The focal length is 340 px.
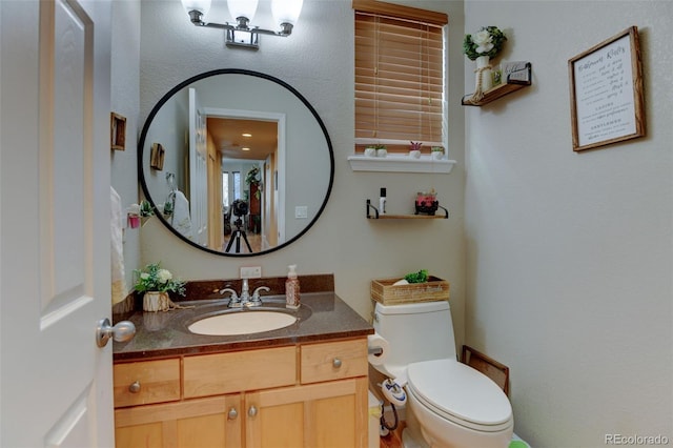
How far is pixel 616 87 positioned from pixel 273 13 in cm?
147

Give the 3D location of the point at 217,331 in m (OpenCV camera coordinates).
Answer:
(-0.50, 0.45, 1.42)

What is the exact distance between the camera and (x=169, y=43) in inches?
63.1

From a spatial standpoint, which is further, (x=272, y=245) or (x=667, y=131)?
(x=272, y=245)

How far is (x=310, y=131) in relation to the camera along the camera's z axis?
1778 mm

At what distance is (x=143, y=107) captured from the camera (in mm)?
1569

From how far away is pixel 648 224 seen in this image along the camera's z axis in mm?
1138

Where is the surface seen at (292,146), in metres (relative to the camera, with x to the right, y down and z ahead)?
(-0.23, -0.40, 1.77)

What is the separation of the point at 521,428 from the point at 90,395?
5.90ft

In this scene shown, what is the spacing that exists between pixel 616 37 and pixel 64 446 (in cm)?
193

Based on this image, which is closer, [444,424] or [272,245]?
[444,424]

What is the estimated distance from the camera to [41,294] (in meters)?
0.56

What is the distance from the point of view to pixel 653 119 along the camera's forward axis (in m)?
1.12

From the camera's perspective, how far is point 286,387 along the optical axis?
1178 mm

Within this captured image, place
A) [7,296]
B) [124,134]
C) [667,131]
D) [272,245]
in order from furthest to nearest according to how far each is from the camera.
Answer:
1. [272,245]
2. [124,134]
3. [667,131]
4. [7,296]

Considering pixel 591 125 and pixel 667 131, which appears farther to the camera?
pixel 591 125

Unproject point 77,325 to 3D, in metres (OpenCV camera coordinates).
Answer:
(-0.52, 0.20, 0.67)

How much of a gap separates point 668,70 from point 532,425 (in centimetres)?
152

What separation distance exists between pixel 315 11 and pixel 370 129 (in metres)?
0.68

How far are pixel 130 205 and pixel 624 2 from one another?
2.03 meters

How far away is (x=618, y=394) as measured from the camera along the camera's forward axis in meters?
1.23

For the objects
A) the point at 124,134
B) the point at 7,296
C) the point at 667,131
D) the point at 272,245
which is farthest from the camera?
the point at 272,245

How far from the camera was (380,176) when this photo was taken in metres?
1.90
